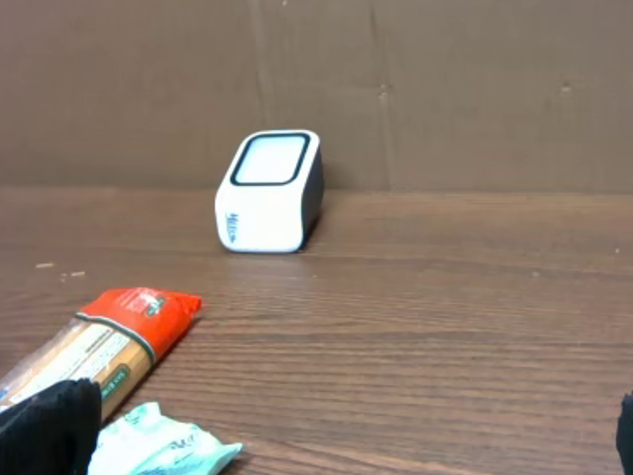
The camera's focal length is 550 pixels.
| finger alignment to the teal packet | left: 4.3 inches, down: 6.7 inches |
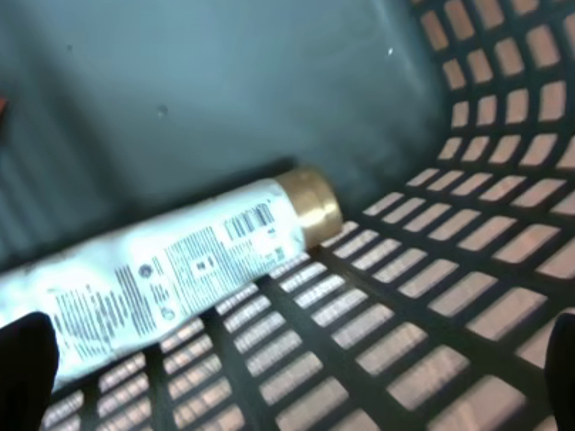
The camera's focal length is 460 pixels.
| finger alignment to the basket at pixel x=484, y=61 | right: 4.6 inches, up: 0.4 inches |
